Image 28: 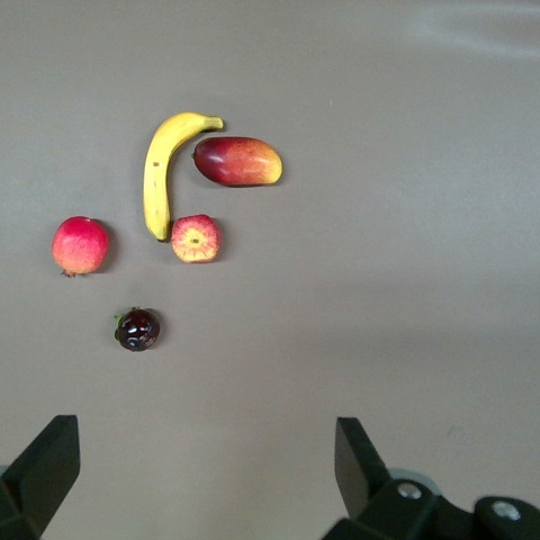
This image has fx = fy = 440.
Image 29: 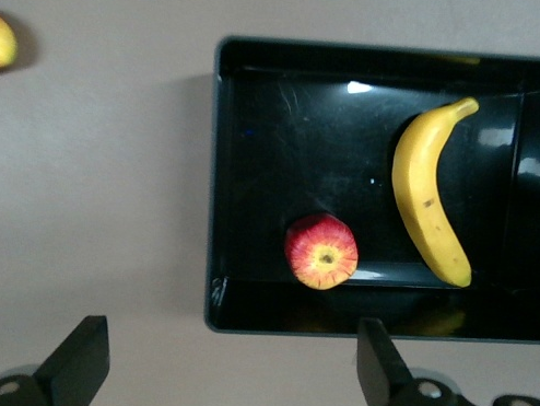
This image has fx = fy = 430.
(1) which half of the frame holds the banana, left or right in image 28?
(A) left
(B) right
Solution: (A)
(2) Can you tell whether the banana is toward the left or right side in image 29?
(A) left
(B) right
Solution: (B)
